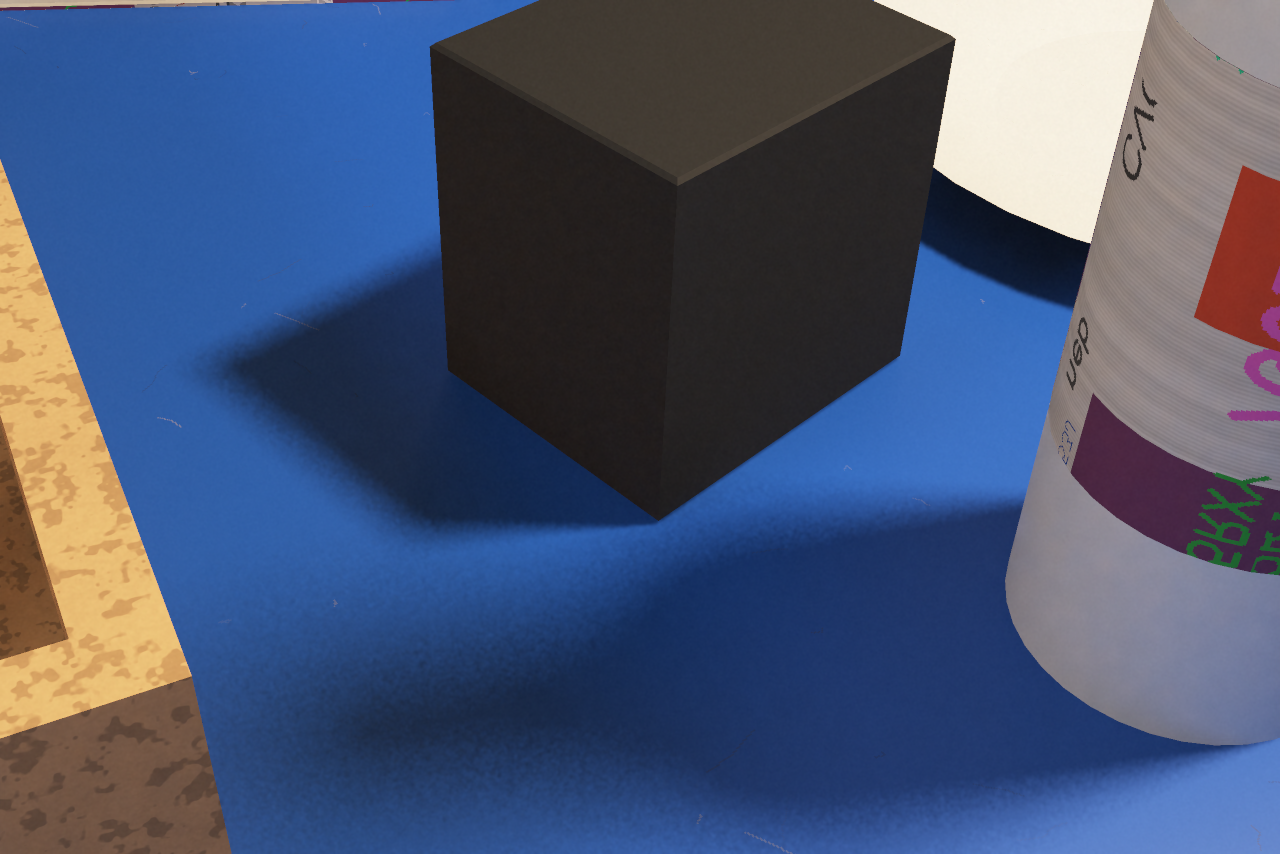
- Looking at this photo, what's the depth of the box at (681, 220)? Reply in plain English.
- The camera's distance to the box at (681, 220) comes out to 25.8cm.
- How far is the spot at (31, 746) from me, looking through this camera? Reply in plain English.
- The spot at (31, 746) sits 17.0cm from the camera.
- ok so the spot at (337, 576) and the spot at (1166, 500), which one is further away from the camera in this shot
Reply in plain English.
- Of the spot at (337, 576) and the spot at (1166, 500), the camera is farther from the spot at (337, 576).
- Quick check: how far is the box at (681, 220) from the spot at (86, 478)? Reply in plain English.
- As the crow flies, the box at (681, 220) to the spot at (86, 478) is 10.3cm.
- Tell me how far into the scene the spot at (567, 756) sits, measured from the camera. Reply in plain English.
- The camera is separated from the spot at (567, 756) by 26.1cm.
- Any idea how far the spot at (567, 756) is from the spot at (337, 576)? Reply in plain English.
- The direct distance between the spot at (567, 756) and the spot at (337, 576) works out to 5.7cm.
- What's the distance to the spot at (86, 478) from the camera position? Reply in plain English.
- The camera's distance to the spot at (86, 478) comes out to 19.7cm.
